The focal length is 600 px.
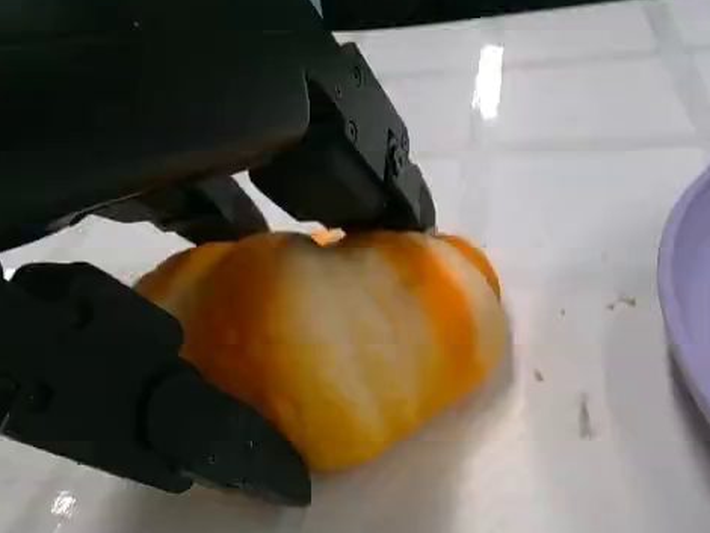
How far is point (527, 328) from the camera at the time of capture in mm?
177

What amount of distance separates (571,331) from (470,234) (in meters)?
0.057

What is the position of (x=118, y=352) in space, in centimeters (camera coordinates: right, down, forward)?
(-3.6, 1.3, 8.8)

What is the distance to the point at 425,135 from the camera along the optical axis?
0.284 metres

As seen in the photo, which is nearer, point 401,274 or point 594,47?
point 401,274

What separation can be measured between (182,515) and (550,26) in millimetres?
340

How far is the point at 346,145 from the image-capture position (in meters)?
0.117

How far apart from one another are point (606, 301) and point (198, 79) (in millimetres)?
146

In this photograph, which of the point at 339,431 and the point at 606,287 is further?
the point at 606,287

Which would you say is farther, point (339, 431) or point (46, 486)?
point (46, 486)

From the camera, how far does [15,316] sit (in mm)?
75

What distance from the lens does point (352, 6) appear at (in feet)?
1.566

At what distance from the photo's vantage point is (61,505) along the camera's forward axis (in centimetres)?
15.3

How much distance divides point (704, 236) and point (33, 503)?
0.649 feet

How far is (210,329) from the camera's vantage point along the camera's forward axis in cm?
12.7

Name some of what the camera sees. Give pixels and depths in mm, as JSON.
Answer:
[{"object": "golden-orange bread roll", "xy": [334, 340], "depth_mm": 128}]

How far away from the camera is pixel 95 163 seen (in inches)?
2.47

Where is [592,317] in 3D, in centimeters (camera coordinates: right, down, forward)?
(6.9, 1.5, 17.6)
